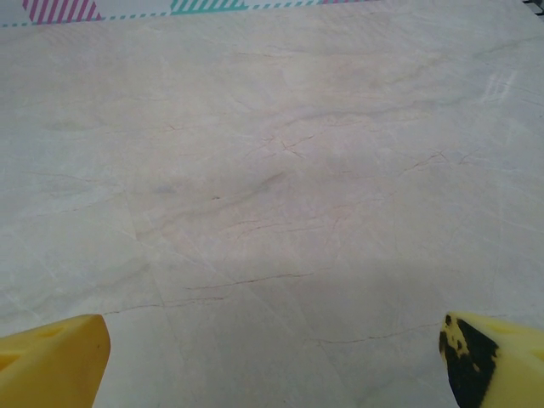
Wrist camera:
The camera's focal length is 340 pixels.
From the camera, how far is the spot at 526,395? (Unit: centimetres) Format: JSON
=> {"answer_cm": 6.4}
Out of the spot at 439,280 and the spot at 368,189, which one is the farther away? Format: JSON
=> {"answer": "spot at 368,189"}
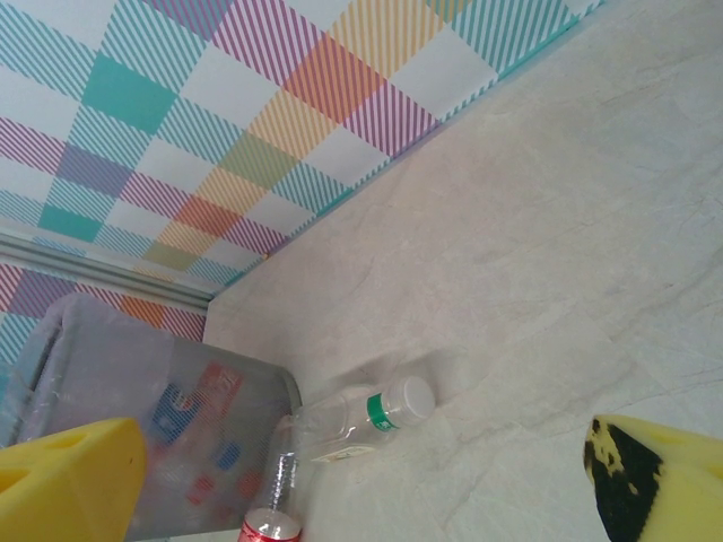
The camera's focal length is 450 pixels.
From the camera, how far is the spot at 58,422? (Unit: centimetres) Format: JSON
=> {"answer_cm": 37.1}
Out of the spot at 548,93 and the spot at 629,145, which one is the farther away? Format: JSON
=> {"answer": "spot at 548,93"}
